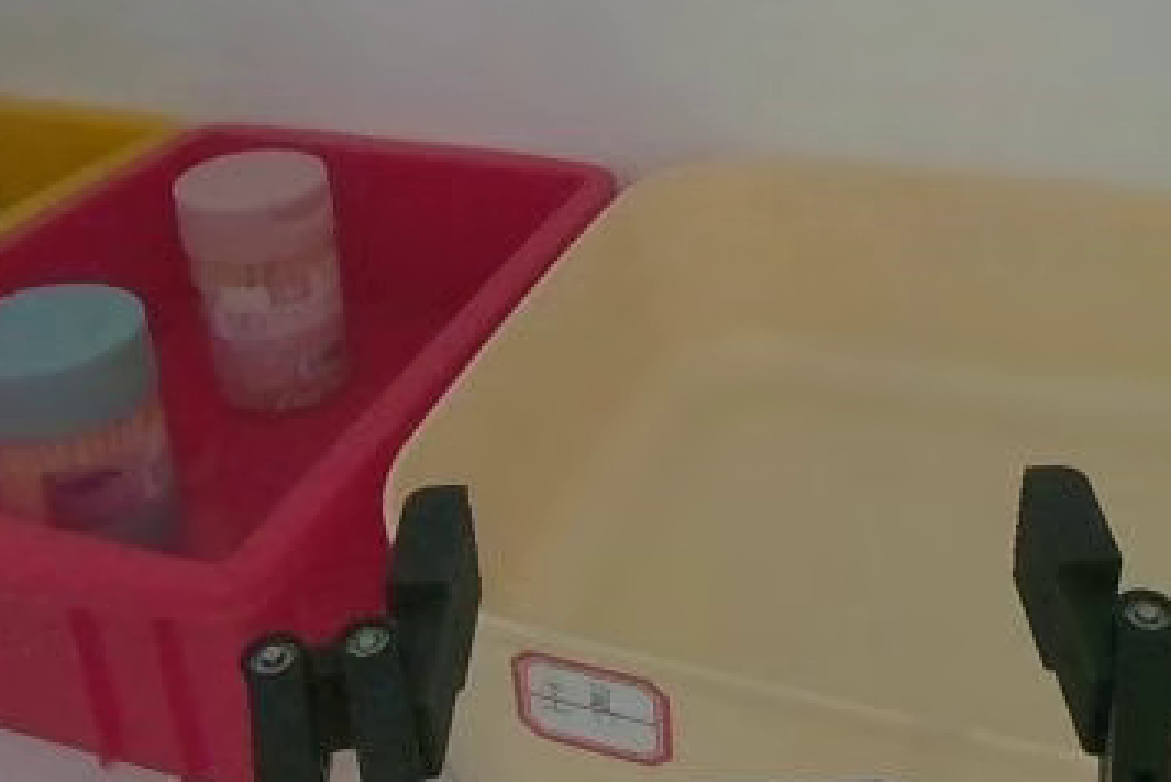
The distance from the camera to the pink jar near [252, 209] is 16.0 inches.
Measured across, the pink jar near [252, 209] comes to 1.7 inches.
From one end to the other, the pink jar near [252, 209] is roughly 3.4 inches.
